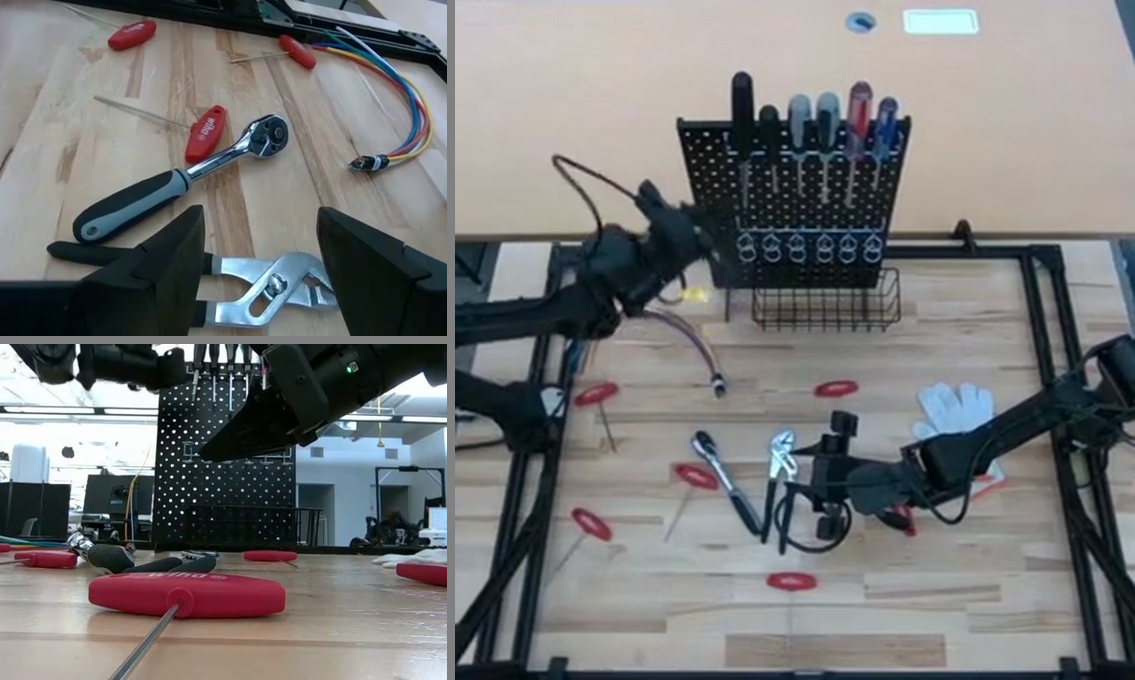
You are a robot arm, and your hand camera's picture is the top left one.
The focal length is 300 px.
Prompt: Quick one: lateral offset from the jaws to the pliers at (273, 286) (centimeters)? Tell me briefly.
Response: Taken left-right from the claw, the pliers at (273, 286) is located 1.4 cm right.

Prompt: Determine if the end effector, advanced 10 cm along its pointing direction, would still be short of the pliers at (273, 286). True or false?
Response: false

